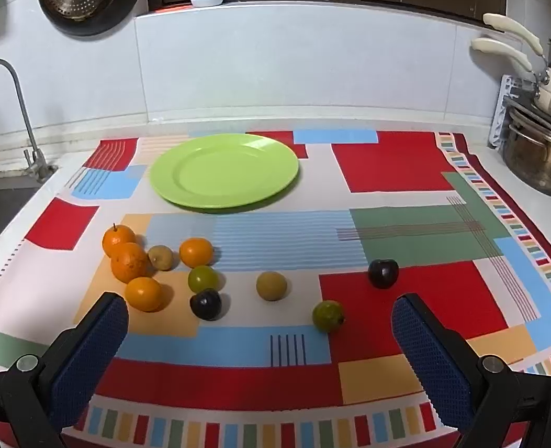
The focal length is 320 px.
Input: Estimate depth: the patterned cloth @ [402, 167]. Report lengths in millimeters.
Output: 497 millimeters
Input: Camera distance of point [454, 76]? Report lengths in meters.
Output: 0.513 meters
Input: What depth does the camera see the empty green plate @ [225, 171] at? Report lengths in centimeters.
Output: 48.0 centimeters
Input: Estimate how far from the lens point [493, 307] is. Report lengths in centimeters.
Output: 27.3 centimeters
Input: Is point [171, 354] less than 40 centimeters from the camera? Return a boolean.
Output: true
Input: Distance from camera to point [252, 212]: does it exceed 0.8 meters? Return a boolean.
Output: false
